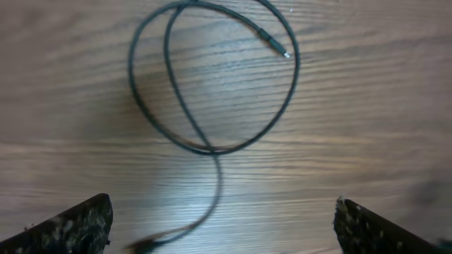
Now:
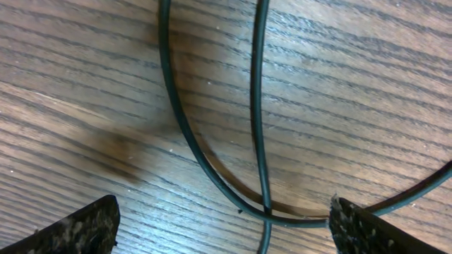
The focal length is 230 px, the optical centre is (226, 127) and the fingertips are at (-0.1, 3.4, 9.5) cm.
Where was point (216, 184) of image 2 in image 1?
[184, 149]
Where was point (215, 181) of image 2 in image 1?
[183, 147]
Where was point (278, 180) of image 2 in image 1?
[212, 137]
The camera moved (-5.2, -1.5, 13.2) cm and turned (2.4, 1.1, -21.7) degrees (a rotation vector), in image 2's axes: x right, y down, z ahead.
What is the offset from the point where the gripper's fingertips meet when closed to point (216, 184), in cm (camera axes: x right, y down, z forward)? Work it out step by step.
Same point in image 1: (184, 149)
Lens distortion: small
Without the rotation = (184, 149) rotated by (-2.4, -1.1, 21.7) degrees = (172, 141)
Parallax in x = 172 - 216 = -44 px
Pixels from centre = 172 - 226 = -54 px
Depth = (focal length × move right - pixels from centre × move ahead) / parallax = (230 × (-5.2) - (-54) × 13.2) / (-44) = (-1196 - (-712.8)) / (-44) = -483.2 / (-44) = 11.0 cm
Right of the camera = (x - centre x) × depth / focal length = (216 - 226) × 11.0 / 230 = -0.5 cm
Down from the camera = (y - centre y) × depth / focal length = (184 - 127) × 11.0 / 230 = 2.7 cm
From the fingertips = (right, down, depth) - fingertips = (-0.5, 2.7, 11.0) - (-0.1, 3.4, 9.5) = (-0.4, -0.7, 1.5) cm
Is that point where the fingertips would close? no
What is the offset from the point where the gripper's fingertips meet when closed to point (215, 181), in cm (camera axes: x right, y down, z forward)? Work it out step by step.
Same point in image 1: (183, 147)
Lens distortion: small
Without the rotation = (183, 147) rotated by (-2.4, -1.1, 21.7) degrees = (172, 138)
Parallax in x = 172 - 215 = -43 px
Pixels from centre = 172 - 226 = -54 px
Depth = (focal length × move right - pixels from centre × move ahead) / parallax = (230 × (-5.2) - (-54) × 13.2) / (-43) = (-1196 - (-712.8)) / (-43) = -483.2 / (-43) = 11.2 cm
Right of the camera = (x - centre x) × depth / focal length = (215 - 226) × 11.2 / 230 = -0.5 cm
Down from the camera = (y - centre y) × depth / focal length = (181 - 127) × 11.2 / 230 = 2.6 cm
From the fingertips = (right, down, depth) - fingertips = (-0.5, 2.6, 11.2) - (-0.1, 3.4, 9.5) = (-0.4, -0.8, 1.7) cm
Is that point where the fingertips would close? no
